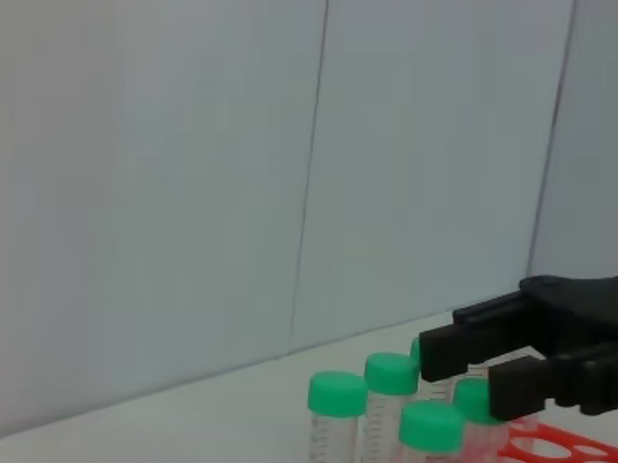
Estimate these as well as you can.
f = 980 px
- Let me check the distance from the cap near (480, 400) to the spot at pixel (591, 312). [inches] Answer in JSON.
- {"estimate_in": 2.2}
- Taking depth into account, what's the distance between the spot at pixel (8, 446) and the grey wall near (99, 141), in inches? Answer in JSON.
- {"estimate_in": 7.0}
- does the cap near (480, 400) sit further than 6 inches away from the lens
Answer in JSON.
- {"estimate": true}
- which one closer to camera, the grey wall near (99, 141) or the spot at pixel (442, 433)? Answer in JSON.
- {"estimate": "spot at pixel (442, 433)"}
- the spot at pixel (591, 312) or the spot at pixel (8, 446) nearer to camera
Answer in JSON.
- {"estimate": "spot at pixel (591, 312)"}
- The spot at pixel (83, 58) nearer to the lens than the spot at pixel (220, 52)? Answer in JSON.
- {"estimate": true}
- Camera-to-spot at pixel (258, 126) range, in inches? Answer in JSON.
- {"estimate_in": 26.1}
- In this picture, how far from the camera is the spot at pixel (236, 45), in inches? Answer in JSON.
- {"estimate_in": 24.9}
